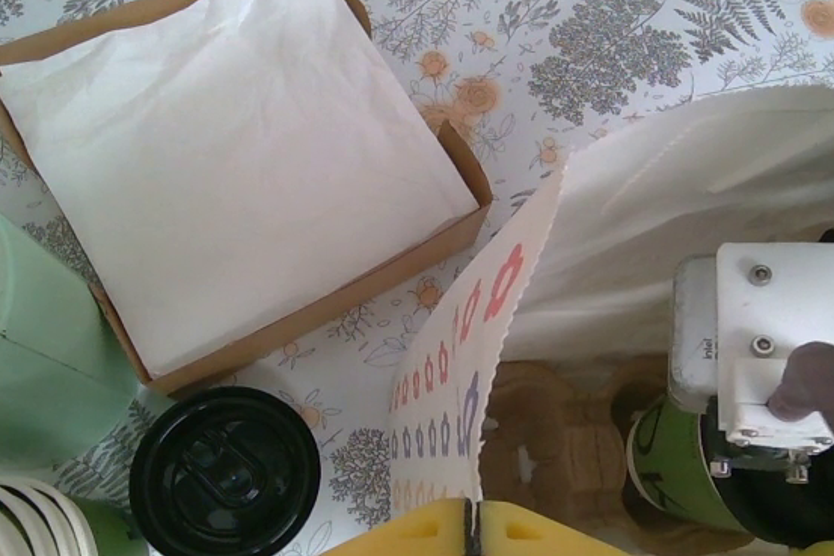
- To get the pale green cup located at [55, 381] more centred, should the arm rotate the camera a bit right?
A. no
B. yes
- A
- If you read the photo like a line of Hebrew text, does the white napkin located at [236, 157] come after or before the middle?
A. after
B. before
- A
